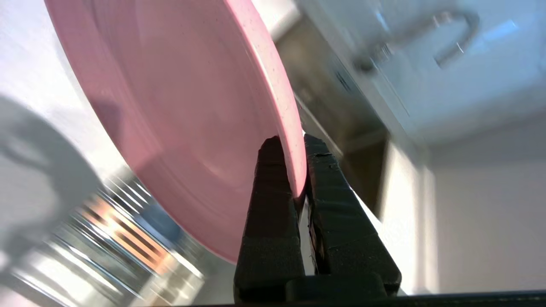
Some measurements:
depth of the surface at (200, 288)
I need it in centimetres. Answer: About 56 cm from the camera.
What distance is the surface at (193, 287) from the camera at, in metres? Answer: Close to 0.56 m.
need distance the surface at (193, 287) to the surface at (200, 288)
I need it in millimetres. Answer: Close to 16 mm.
